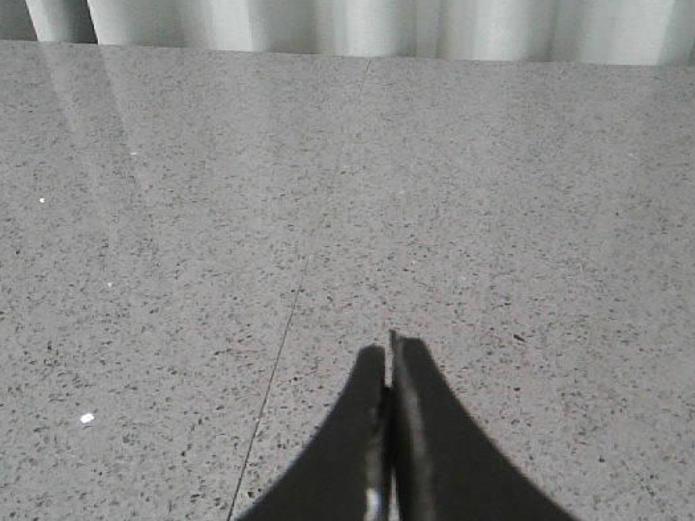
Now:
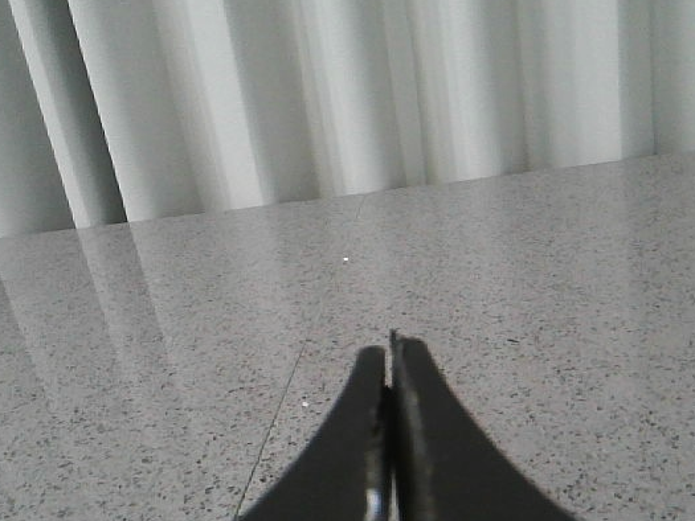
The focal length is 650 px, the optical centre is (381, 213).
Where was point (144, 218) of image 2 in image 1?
[117, 43]
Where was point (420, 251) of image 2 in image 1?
[427, 172]
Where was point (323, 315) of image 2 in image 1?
[318, 253]
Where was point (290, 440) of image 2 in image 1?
[280, 441]
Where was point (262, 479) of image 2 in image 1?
[250, 491]
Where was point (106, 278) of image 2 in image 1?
[75, 136]
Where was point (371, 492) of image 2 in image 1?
on the gripper
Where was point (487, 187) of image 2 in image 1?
[506, 78]
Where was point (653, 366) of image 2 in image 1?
[660, 408]
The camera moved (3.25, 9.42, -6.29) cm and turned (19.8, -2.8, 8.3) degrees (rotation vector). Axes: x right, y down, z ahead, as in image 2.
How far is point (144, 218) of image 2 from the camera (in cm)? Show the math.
Same point in image 1: (117, 43)
Lens distortion: small
Corrected for the turn = (117, 43) rotated by (-19.8, 2.8, -8.3) degrees = (153, 308)
Disparity in y = 308 - 218 = 90 px
Pixels from centre = 308 - 213 = 95 px
Depth = (focal length * move down - pixels from centre * move ahead) / disparity = (650 * 9.42 - 95 * (-6.29)) / 90 = (6123 - (-597.55)) / 90 = 6720.55 / 90 = 74.7 cm
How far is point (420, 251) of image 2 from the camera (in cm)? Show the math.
Same point in image 1: (427, 172)
Lens distortion: small
Corrected for the turn = (427, 172) rotated by (-19.8, 2.8, -8.3) degrees = (472, 392)
Disparity in y = 392 - 251 = 141 px
Pixels from centre = 392 - 213 = 179 px
Depth = (focal length * move down - pixels from centre * move ahead) / disparity = (650 * 9.42 - 179 * (-6.29)) / 141 = (6123 - (-1125.91)) / 141 = 7248.91 / 141 = 51.4 cm
